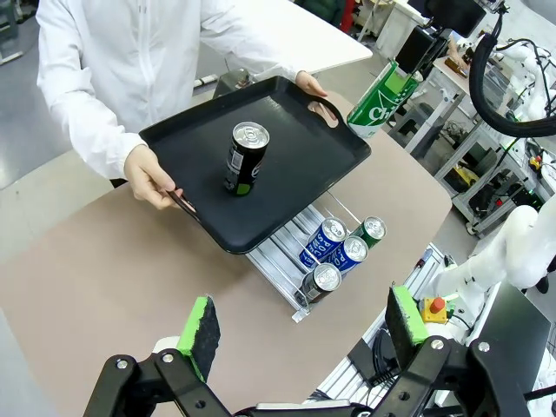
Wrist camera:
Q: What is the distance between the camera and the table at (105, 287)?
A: 20.9in
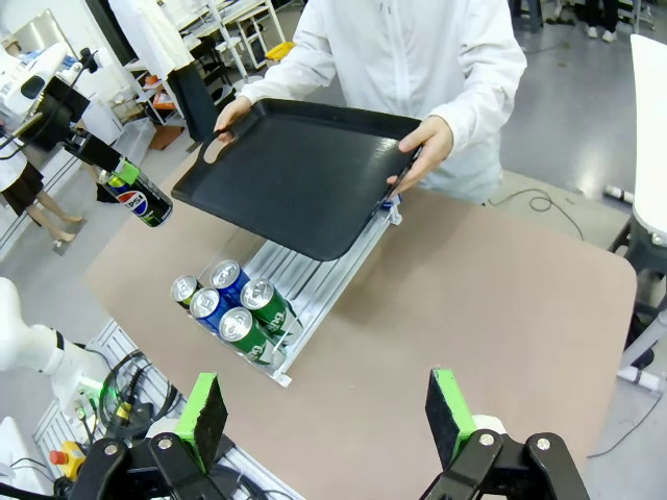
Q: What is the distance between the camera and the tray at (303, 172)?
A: 23.7in
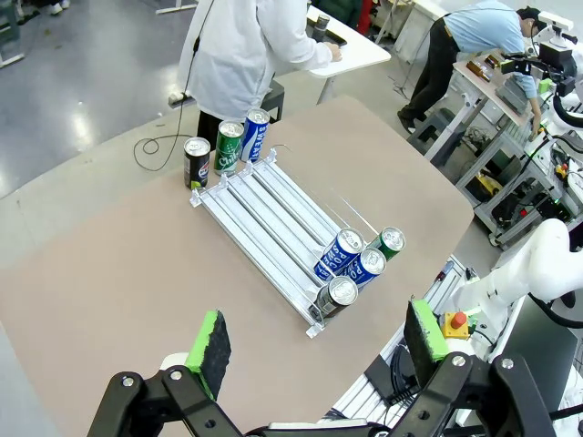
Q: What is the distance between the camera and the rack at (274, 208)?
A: 28.8in
